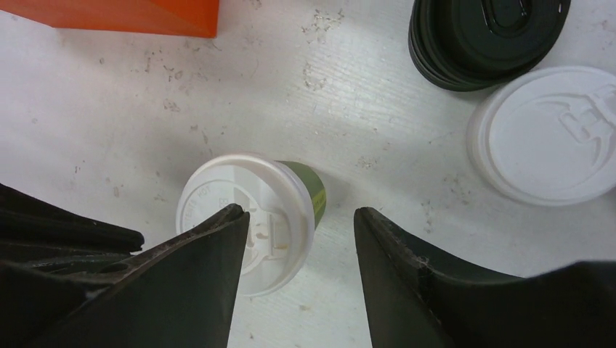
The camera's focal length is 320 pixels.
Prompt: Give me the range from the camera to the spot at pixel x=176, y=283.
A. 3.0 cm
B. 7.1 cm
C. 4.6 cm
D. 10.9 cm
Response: B. 7.1 cm

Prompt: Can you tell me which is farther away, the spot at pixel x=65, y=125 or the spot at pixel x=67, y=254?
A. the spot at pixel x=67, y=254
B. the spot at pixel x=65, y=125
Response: B. the spot at pixel x=65, y=125

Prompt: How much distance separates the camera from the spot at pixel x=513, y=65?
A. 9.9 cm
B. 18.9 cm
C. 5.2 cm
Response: B. 18.9 cm

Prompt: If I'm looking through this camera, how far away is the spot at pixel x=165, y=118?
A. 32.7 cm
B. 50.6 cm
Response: A. 32.7 cm

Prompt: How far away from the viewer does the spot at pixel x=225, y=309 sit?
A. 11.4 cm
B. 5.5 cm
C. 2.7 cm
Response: A. 11.4 cm

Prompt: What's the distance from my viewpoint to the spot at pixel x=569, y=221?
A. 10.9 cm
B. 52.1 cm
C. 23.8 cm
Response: C. 23.8 cm

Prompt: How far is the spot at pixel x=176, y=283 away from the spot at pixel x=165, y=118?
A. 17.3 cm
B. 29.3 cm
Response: B. 29.3 cm

